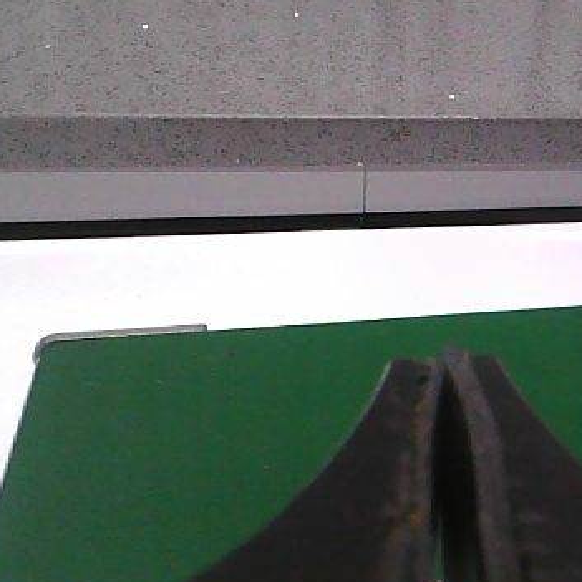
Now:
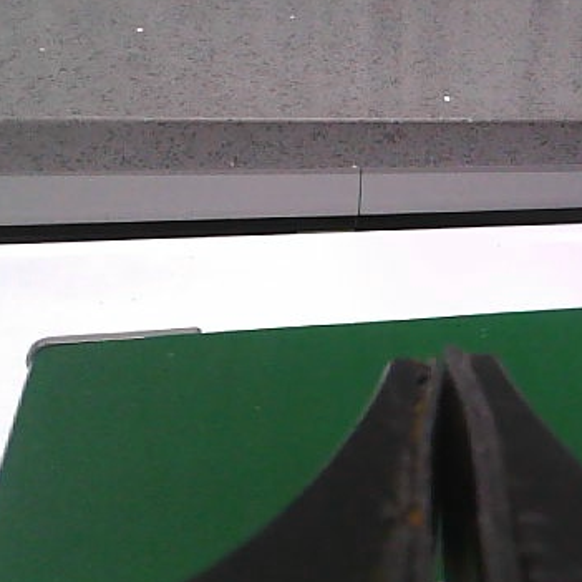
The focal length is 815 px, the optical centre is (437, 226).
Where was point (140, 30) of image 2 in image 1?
[145, 27]
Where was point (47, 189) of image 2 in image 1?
[52, 186]
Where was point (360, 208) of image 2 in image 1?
[365, 205]
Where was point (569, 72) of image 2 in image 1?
[574, 70]
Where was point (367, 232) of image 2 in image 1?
[371, 230]
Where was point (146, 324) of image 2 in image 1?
[151, 321]
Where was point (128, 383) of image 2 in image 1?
[134, 380]
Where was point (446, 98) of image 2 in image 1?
[451, 96]
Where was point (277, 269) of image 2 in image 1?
[282, 266]
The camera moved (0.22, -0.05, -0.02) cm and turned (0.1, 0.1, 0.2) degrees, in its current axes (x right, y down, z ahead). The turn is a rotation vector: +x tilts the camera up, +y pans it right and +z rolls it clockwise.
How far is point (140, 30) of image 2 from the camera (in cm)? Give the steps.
Match in image 1: (145, 27)
Lens distortion: small
Corrected for the turn = (145, 27) rotated by (-0.1, -0.1, -0.2) degrees = (143, 29)
Disparity in x = 143 - 140 = 3 px, too small to triangulate
Estimated depth ≈ 65.5 cm
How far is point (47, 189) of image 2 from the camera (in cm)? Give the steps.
Match in image 1: (52, 186)
Lens distortion: small
Corrected for the turn = (52, 186) rotated by (-0.1, -0.1, -0.2) degrees = (50, 189)
Disparity in x = 50 - 47 = 3 px, too small to triangulate
Estimated depth ≈ 56.3 cm
